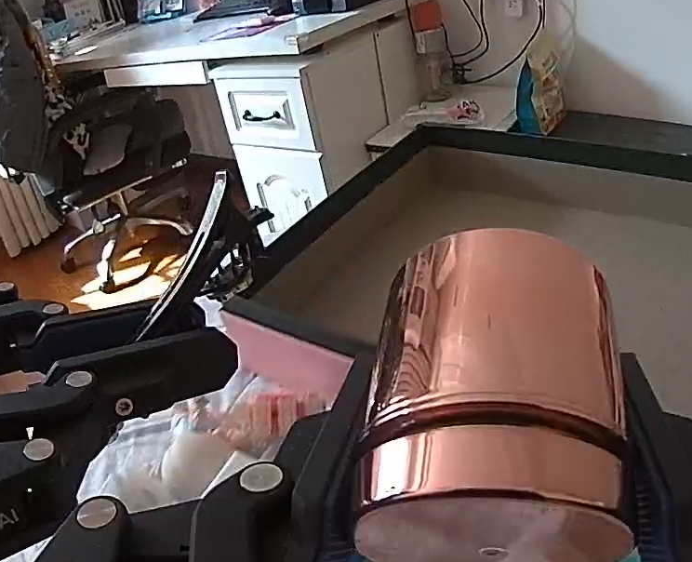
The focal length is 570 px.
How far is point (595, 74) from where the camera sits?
123.8 centimetres

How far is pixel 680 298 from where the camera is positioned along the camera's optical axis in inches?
11.82

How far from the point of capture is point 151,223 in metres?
2.03

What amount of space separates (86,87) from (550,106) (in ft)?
4.67

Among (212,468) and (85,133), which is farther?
(85,133)

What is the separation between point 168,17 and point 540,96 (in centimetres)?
148.7

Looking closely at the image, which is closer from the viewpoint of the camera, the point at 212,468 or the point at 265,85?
the point at 212,468

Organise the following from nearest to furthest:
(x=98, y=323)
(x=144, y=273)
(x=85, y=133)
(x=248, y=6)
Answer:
1. (x=98, y=323)
2. (x=248, y=6)
3. (x=85, y=133)
4. (x=144, y=273)

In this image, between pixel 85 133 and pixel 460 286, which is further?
pixel 85 133

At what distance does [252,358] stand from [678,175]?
0.30 m

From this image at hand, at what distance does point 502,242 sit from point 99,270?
1.94 meters

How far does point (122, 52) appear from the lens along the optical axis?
5.037 feet

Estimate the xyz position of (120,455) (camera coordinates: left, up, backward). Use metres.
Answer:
(0.134, -0.100, -0.303)

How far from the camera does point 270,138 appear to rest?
4.160 ft

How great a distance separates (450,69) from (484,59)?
0.306 ft

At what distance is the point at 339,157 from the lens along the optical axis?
1259 millimetres

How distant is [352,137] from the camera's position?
1.28m

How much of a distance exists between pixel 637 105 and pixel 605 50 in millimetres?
160

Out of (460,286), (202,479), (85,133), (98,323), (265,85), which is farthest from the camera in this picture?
(85,133)

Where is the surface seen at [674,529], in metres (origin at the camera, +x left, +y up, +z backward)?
(-0.042, -0.036, -0.064)

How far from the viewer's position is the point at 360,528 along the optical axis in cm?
8.4

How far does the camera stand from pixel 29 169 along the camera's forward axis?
1533 mm

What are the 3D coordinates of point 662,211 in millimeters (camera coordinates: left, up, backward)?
(-220, 47, -356)
